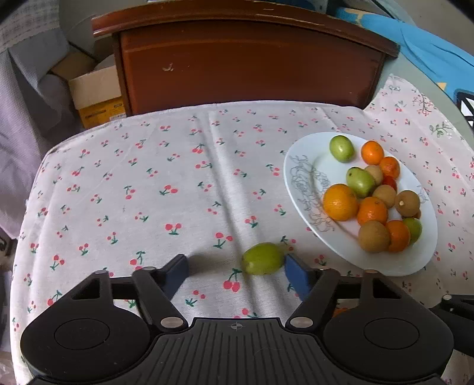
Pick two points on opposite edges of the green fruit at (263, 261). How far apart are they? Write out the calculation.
True size ≈ 2.3 cm
Opposite edges: (263, 242), (263, 274)
Size in pixels = 274 - 242 = 32 px
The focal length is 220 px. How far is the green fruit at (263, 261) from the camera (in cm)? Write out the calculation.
Depth = focal length * true size / size in pixels = 220 * 2.3 / 32 = 15.8 cm
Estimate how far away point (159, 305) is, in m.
0.07
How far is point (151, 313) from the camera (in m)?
0.06
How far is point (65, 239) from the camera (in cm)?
16.1
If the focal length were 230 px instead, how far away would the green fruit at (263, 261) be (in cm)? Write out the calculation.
Depth = focal length * true size / size in pixels = 230 * 2.3 / 32 = 16.5 cm
